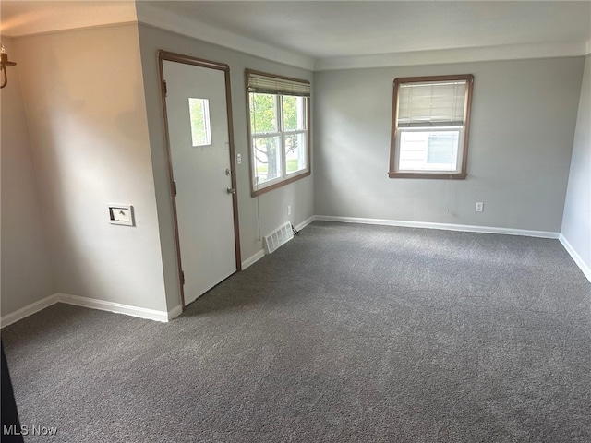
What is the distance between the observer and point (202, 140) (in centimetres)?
334

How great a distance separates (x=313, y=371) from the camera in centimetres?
245

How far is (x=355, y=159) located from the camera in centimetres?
565

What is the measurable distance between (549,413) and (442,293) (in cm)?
148

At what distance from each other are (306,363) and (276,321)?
0.58 meters

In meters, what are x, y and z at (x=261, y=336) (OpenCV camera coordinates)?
(-0.24, 0.83, 2.86)

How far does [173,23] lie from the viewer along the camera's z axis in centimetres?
283

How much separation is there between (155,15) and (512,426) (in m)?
3.26

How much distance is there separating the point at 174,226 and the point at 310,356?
143 cm

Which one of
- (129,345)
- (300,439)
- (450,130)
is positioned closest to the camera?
(300,439)

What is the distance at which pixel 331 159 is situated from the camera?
227 inches

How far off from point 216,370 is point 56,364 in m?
1.06

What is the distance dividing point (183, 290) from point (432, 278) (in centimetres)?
232

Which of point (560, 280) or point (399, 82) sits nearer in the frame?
point (560, 280)

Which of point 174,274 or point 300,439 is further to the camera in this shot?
point 174,274

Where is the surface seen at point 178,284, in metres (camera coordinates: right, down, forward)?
(-0.94, 0.51, 3.19)

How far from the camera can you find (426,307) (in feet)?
10.6

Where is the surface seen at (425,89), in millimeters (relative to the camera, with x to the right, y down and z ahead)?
(1681, -1717, 5113)

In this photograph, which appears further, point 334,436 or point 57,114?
point 57,114

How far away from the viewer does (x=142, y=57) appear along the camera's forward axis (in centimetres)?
264

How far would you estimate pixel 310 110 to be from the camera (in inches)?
219

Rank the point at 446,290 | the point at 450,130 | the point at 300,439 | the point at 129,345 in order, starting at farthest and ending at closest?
the point at 450,130, the point at 446,290, the point at 129,345, the point at 300,439

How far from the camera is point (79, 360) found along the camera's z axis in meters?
2.61
